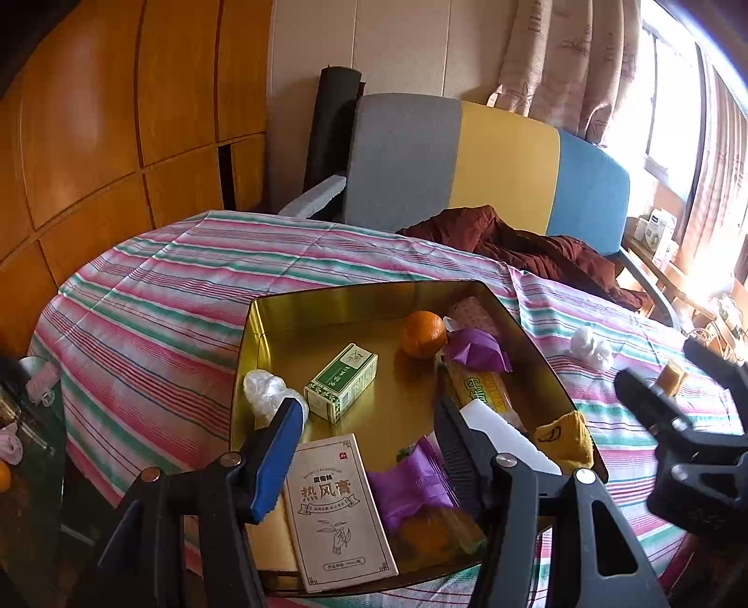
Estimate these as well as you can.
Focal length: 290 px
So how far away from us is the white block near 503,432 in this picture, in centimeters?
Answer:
18.4 cm
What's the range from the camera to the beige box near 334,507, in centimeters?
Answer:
14.1 cm
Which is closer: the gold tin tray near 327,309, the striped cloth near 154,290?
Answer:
the gold tin tray
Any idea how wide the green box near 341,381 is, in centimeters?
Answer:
4.1 cm
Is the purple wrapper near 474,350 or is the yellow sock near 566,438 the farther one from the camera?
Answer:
the purple wrapper
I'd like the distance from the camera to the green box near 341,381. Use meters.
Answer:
0.240 m
